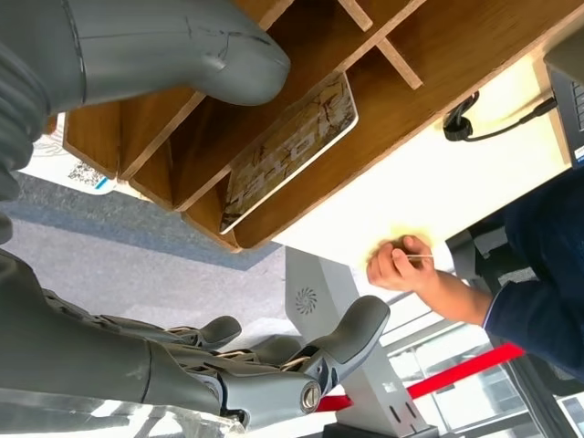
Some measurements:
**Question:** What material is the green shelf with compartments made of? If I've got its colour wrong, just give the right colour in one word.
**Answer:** Brown

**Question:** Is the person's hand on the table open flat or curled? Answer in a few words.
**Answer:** Curled, with fingers bent

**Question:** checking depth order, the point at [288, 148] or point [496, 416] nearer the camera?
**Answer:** Going with the point at [288, 148].

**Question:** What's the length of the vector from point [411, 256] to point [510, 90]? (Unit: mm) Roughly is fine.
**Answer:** approx 258 millimeters

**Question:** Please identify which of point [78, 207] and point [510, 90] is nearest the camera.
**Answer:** Point [510, 90].

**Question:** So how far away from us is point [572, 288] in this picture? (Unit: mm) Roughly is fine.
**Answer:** Somewhere near 634 millimeters.

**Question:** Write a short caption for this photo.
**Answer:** Robot hands beside a wooden organizer

